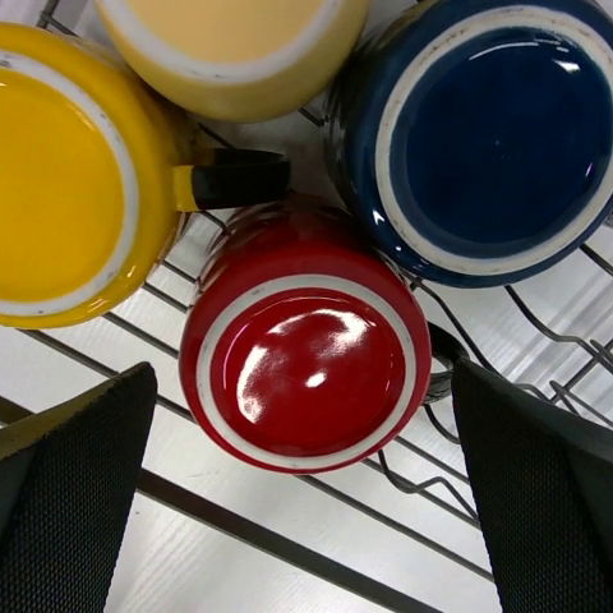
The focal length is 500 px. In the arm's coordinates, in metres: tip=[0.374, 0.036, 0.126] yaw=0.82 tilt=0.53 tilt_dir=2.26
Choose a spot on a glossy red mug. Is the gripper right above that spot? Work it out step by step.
Glossy red mug: pixel (304, 364)
Where the gripper would land: (297, 361)
Error right in the image ~ 0.002 m
Error up in the image ~ -0.002 m
Image right, in the arm's axes = (cos(yaw), sin(yaw)) = (cos(0.82), sin(0.82)) = (0.682, 0.731)
Image up, in the arm's axes = (-sin(yaw), cos(yaw)) = (-0.731, 0.682)
Move = error right * image right + error up * image up = 0.002 * (0.682, 0.731) + (-0.002) * (-0.731, 0.682) = (0.003, 0.000) m
Goal = tip + move = (0.374, 0.036) + (0.003, 0.000) = (0.377, 0.036) m
Length of the move = sqrt(0.003**2 + 0.000**2) = 0.003 m
Lined up (within 0.02 m)? 0.003 < 0.02, so yes
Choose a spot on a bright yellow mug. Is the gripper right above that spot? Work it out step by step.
Bright yellow mug: pixel (44, 178)
Where the gripper would land: (297, 361)
Error right in the image ~ -0.066 m
Error up in the image ~ 0.056 m
Image right, in the arm's axes = (cos(yaw), sin(yaw)) = (cos(0.82), sin(0.82)) = (0.682, 0.731)
Image up, in the arm's axes = (-sin(yaw), cos(yaw)) = (-0.731, 0.682)
Move = error right * image right + error up * image up = -0.066 * (0.682, 0.731) + 0.056 * (-0.731, 0.682) = (-0.086, -0.010) m
Goal = tip + move = (0.374, 0.036) + (-0.086, -0.010) = (0.288, 0.026) m
Length of the move = sqrt((-0.086)**2 + (-0.010)**2) = 0.087 m
Lined up (within 0.02 m)? 0.087 >= 0.02, so no
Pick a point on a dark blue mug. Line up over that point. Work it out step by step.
Dark blue mug: pixel (485, 118)
Where the gripper would land: (297, 361)
Error right in the image ~ 0.051 m
Error up in the image ~ 0.070 m
Image right, in the arm's axes = (cos(yaw), sin(yaw)) = (cos(0.82), sin(0.82)) = (0.682, 0.731)
Image up, in the arm's axes = (-sin(yaw), cos(yaw)) = (-0.731, 0.682)
Move = error right * image right + error up * image up = 0.051 * (0.682, 0.731) + 0.070 * (-0.731, 0.682) = (-0.016, 0.085) m
Goal = tip + move = (0.374, 0.036) + (-0.016, 0.085) = (0.358, 0.121) m
Length of the move = sqrt((-0.016)**2 + 0.085**2) = 0.086 m
Lined up before moving (within 0.02 m)? 0.086 >= 0.02, so no
